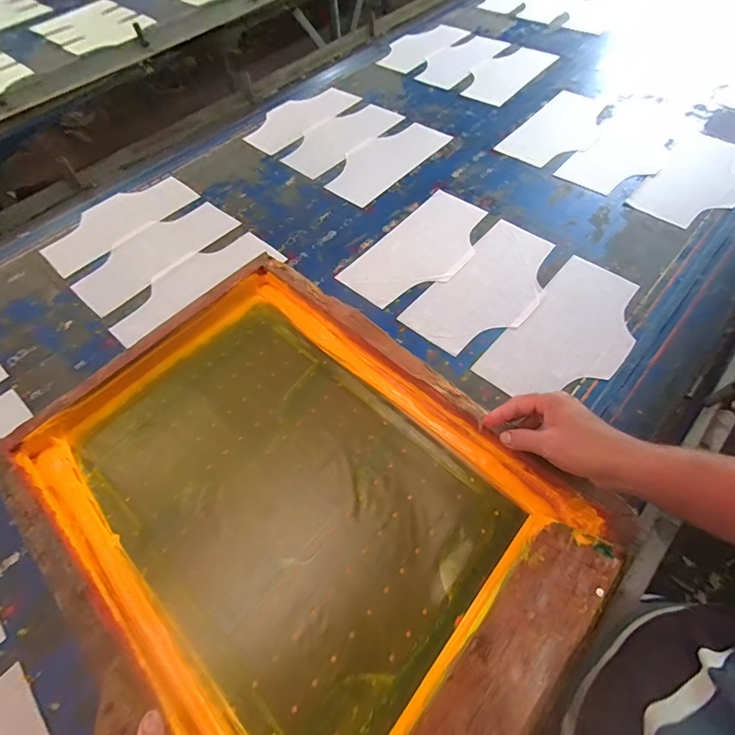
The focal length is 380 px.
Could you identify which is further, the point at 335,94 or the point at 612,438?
the point at 335,94

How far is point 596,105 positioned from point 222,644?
140.8cm

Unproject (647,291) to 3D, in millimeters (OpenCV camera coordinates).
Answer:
(493, -135, 679)

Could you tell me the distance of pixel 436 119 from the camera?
1.01 meters

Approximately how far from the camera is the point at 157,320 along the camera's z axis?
0.69m

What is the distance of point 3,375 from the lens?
66.0 centimetres

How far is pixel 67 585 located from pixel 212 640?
177 millimetres

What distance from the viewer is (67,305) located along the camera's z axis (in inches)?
28.84

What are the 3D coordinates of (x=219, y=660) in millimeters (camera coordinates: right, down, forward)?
(-166, 329, 433)

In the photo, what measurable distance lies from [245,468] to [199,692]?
0.804 feet

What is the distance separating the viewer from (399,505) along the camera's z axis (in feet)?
1.67

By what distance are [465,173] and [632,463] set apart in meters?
0.73

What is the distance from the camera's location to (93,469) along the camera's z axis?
563 mm

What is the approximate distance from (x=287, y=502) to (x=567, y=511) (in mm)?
356

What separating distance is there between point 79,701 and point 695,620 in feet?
2.15

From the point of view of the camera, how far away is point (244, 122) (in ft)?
3.51

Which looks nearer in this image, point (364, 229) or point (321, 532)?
point (321, 532)

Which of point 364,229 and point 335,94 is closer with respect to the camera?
point 364,229

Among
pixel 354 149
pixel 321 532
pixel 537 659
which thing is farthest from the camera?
pixel 354 149

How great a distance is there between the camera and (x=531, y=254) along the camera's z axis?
73.6 centimetres

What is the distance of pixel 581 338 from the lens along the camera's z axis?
638mm

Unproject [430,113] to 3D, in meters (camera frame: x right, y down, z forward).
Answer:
(0.166, -0.675, 1.022)

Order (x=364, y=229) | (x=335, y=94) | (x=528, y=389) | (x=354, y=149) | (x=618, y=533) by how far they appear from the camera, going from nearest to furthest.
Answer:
(x=618, y=533)
(x=528, y=389)
(x=364, y=229)
(x=354, y=149)
(x=335, y=94)
